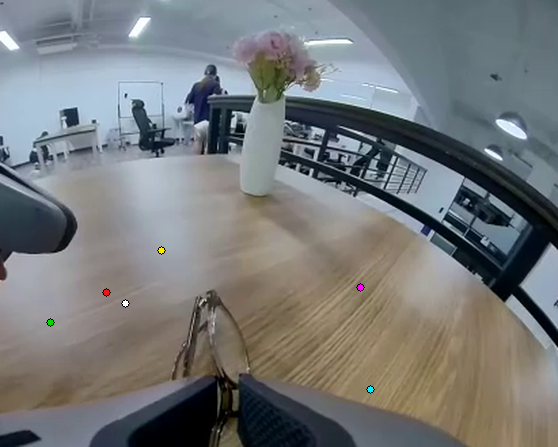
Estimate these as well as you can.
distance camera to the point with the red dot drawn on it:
13 centimeters.
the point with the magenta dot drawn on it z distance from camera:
24 centimeters.
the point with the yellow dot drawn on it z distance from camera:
21 centimeters.
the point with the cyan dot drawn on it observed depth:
13 centimeters.
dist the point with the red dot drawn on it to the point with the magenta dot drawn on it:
28 centimeters.
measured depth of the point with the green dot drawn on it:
9 centimeters.
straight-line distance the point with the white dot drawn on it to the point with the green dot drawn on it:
7 centimeters.
